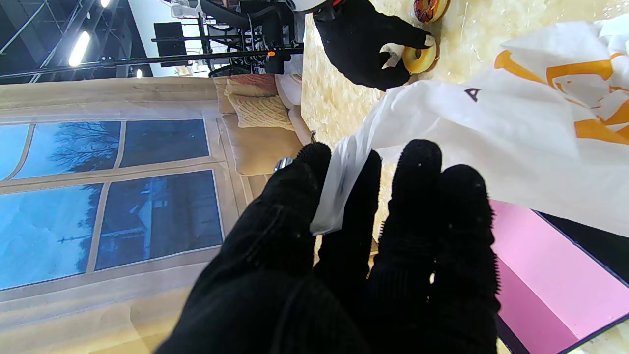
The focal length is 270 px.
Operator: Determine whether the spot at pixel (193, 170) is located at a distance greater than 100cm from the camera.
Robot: No
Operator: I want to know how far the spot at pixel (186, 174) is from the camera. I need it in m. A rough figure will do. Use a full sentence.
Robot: The distance between the lens and the spot at pixel (186, 174) is 0.66m.
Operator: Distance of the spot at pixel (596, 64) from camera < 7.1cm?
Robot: No
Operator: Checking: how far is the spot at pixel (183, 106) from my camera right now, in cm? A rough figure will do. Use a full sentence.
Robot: The z-distance from the camera to the spot at pixel (183, 106) is 92cm.
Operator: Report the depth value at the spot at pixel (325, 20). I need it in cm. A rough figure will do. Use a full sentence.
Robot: Along the camera's viewing axis, the spot at pixel (325, 20) is 30cm out.
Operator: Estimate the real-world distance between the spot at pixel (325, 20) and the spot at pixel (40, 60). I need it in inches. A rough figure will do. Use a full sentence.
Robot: As the crow flies, the spot at pixel (325, 20) to the spot at pixel (40, 60) is 211in.
